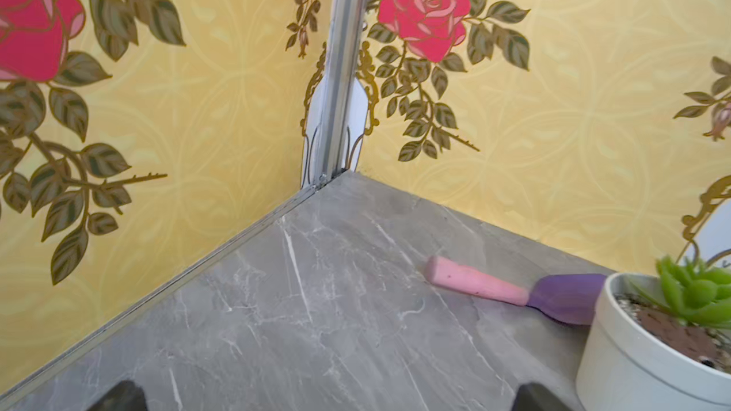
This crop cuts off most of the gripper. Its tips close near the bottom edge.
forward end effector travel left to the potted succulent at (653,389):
10 cm
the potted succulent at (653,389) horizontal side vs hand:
right
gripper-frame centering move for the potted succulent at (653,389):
right by 21 cm and down by 13 cm
